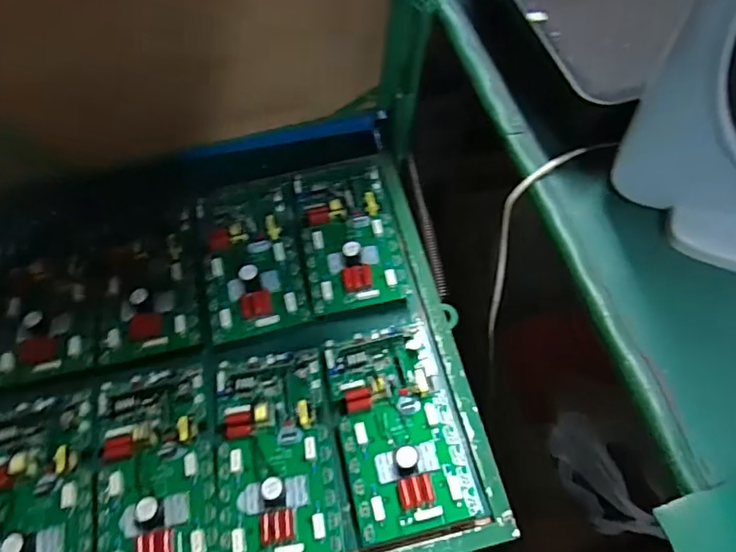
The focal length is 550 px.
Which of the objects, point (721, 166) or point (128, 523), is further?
point (128, 523)

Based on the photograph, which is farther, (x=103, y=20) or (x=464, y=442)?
(x=464, y=442)

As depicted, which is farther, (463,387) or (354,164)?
(354,164)

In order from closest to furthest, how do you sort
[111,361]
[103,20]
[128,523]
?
[103,20] < [128,523] < [111,361]

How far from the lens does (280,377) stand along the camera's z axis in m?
0.649

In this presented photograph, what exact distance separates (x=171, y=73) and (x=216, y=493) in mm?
444

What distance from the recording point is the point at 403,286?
0.694 meters

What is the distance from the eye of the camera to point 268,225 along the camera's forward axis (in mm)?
730

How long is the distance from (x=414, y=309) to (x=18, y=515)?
49.1cm

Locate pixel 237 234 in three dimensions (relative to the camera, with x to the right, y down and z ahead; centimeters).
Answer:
(-17.3, -5.5, 73.6)

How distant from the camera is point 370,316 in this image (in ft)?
2.341

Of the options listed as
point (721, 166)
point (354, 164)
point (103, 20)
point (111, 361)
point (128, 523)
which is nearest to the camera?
point (721, 166)

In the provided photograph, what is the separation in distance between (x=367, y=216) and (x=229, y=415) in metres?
0.310

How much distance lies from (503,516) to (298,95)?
1.695ft

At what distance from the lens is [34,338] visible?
682mm

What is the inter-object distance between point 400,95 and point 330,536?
530mm

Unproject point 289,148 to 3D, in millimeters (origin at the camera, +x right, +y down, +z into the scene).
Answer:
(-144, -232, 1011)

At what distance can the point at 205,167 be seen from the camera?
974mm

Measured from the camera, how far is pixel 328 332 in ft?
2.309

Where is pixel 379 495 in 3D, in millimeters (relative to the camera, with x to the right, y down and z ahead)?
(12, 227, 573)

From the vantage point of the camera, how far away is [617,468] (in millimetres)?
517

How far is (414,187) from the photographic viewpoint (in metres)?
0.804

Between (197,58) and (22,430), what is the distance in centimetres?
45.1
